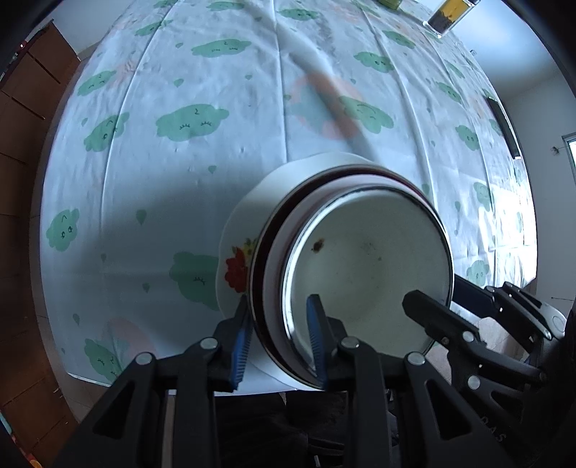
How far apart are point [411, 233] and point [171, 242] in real space, point to point, in centimeters?
Looks like 18.1 cm.
Camera distance of point [386, 83], in centimeters?
Estimated at 20.3 cm.
How much is the distance from point [225, 81] to point [194, 147], in centimeters?
The distance is about 8.6 cm.
Distance of point [152, 204] from the lens, in centimeters?
I'd estimate 16.8 cm.
Let me check the distance from point [159, 184] to point [152, 204]. Measure in centimeters.
Looks like 1.9 cm.
Find the depth of point [194, 147]. Measure in centimeters.
Depth: 17.4 cm.
